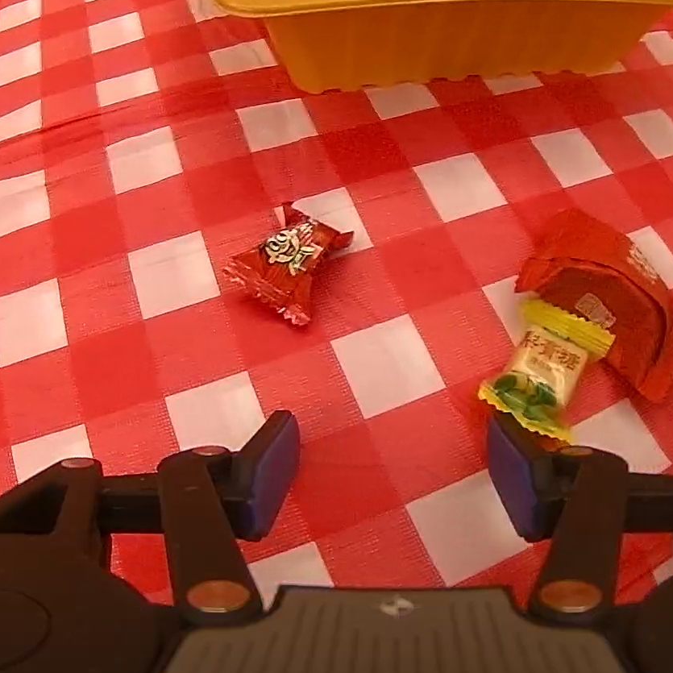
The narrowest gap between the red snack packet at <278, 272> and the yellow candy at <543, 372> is 2.2 in.
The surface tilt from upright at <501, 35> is 16 deg.
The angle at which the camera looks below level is 64 deg.
